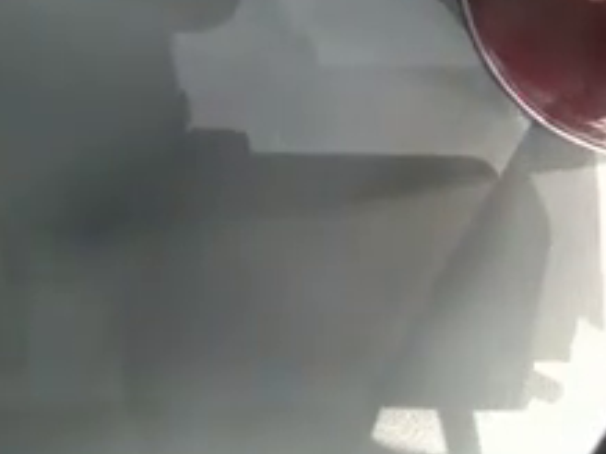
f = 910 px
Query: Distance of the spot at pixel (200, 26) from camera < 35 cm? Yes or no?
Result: Yes
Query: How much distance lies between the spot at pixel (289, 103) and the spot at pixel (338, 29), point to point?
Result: 1.6 cm
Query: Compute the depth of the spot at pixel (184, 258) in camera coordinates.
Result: 16.2 cm
